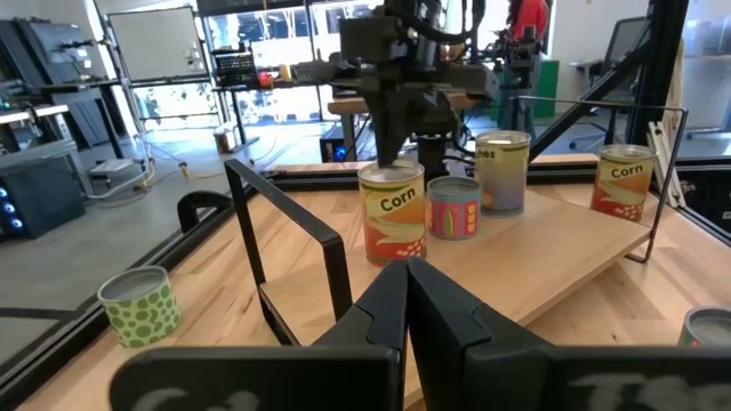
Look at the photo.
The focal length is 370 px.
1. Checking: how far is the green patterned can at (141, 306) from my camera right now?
around 36.5 centimetres
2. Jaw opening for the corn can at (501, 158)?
around 6.0 centimetres
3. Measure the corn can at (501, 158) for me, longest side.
around 10.4 centimetres
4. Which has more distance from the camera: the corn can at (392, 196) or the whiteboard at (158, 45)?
the whiteboard
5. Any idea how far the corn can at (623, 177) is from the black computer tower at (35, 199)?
around 347.5 centimetres
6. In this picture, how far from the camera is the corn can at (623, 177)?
around 48.5 centimetres
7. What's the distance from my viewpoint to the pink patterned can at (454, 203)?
around 41.5 centimetres
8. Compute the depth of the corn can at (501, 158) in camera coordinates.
around 44.2 centimetres
